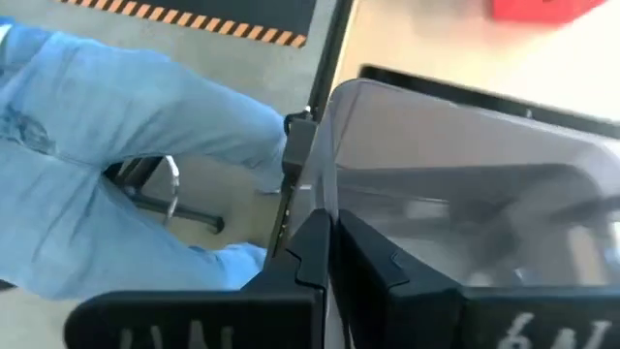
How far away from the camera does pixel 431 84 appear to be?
0.517ft

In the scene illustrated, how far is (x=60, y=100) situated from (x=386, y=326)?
0.546m

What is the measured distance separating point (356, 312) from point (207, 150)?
54.7 cm

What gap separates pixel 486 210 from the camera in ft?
0.787

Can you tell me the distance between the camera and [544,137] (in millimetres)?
172

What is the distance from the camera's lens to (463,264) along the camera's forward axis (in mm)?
244

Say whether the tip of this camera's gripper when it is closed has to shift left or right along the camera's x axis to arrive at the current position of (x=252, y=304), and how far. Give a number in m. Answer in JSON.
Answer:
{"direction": "left", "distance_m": 0.017}

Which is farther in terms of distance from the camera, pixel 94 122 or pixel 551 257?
pixel 94 122

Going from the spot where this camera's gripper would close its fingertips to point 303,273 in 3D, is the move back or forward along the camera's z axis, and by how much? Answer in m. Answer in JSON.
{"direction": "back", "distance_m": 0.046}

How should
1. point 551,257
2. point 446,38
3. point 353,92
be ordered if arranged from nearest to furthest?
point 353,92, point 551,257, point 446,38

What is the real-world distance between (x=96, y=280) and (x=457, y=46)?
0.609m

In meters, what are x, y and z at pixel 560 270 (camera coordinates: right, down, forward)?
(0.178, 0.069, 0.221)

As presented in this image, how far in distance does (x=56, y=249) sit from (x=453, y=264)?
52.7 centimetres

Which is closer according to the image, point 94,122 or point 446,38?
point 446,38

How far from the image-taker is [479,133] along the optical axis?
6.88 inches

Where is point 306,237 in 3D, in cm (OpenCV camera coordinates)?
(-0.1, 1.7, 8.1)

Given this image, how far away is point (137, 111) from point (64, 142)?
110mm

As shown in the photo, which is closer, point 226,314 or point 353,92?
point 226,314

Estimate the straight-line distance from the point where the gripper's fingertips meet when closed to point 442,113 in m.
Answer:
0.096

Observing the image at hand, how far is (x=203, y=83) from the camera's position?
0.548m

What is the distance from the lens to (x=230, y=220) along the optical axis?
113.5cm

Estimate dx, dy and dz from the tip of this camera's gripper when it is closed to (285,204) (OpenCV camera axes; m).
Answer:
(-0.036, 0.013, 0.214)

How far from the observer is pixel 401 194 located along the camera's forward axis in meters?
0.226

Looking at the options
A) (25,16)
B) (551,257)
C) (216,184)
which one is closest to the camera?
(551,257)

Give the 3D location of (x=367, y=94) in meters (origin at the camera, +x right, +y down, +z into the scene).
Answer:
(0.029, -0.040, 0.159)

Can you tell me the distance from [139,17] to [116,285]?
1343 mm

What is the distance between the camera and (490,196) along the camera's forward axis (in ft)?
0.744
